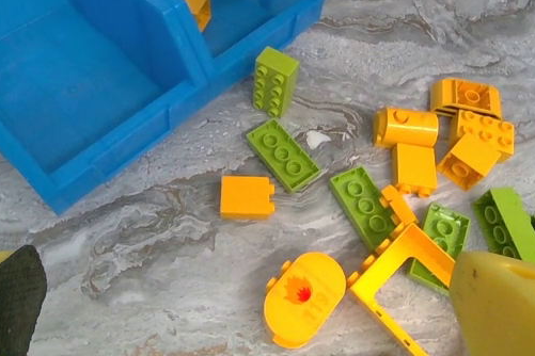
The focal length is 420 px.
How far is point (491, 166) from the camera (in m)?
0.332
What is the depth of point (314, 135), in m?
0.382
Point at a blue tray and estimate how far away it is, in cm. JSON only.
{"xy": [59, 34], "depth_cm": 43.9}
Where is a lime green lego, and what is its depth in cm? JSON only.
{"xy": [276, 68], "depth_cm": 34.3}
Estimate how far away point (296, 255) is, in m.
0.322
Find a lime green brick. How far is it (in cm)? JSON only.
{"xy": [510, 235], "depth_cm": 30.1}
